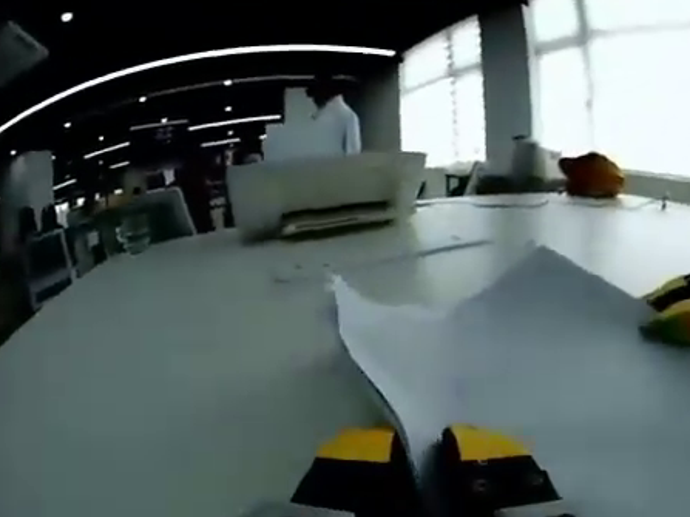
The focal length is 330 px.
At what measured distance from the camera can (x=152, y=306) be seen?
0.323 meters

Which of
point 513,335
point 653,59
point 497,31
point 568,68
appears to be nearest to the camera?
point 513,335

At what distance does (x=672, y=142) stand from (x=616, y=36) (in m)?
0.947

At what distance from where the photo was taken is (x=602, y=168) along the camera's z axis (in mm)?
1064

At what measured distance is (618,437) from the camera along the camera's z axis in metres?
0.083

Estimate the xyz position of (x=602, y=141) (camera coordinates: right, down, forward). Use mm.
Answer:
(1869, -943, 1766)

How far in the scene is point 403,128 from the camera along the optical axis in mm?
4375

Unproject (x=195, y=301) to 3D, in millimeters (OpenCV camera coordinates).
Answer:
(-164, 43, 323)

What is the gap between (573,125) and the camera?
1986 millimetres

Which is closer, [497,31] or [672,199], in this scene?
[672,199]

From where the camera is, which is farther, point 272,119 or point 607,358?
point 272,119

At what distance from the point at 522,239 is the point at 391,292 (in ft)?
0.888

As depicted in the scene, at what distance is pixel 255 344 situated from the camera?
22.1 centimetres

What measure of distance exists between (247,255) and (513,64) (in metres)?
3.069

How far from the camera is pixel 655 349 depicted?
0.407 feet

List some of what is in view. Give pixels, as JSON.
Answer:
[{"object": "table", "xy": [125, 383]}]

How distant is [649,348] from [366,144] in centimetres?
572.6

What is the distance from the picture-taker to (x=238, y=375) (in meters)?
0.183
